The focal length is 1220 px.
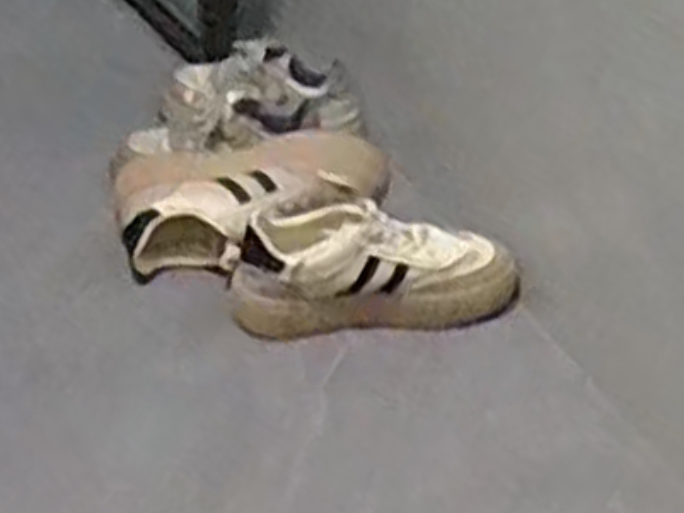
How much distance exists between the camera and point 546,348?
1.044m

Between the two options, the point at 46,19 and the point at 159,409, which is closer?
the point at 159,409

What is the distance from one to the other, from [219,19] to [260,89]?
13.9 centimetres

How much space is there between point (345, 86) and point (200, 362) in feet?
1.229

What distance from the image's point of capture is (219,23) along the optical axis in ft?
4.341

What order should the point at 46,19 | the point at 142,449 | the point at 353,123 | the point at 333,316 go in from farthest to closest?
the point at 46,19
the point at 353,123
the point at 333,316
the point at 142,449

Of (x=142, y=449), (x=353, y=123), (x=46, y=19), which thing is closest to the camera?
(x=142, y=449)

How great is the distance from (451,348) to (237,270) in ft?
0.638

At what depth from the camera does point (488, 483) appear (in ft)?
3.001

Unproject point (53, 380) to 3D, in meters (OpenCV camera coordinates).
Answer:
(-0.231, 0.100, 1.000)

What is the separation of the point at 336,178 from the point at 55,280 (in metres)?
0.263

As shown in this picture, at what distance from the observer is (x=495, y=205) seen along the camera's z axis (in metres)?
1.136

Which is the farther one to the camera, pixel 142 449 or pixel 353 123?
pixel 353 123

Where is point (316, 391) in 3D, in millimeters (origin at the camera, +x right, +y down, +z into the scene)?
(-20, 109, 991)

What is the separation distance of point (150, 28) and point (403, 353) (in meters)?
0.682

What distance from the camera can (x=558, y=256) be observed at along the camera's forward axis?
1.069 meters

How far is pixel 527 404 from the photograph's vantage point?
98.2cm

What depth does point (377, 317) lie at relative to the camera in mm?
1045

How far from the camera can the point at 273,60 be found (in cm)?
124.2

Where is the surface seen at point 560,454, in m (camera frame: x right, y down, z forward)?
(0.171, 0.155, 0.943)

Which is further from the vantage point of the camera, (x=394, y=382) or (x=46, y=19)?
(x=46, y=19)

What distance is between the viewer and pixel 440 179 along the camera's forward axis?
1200mm

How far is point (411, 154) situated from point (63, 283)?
1.208 ft
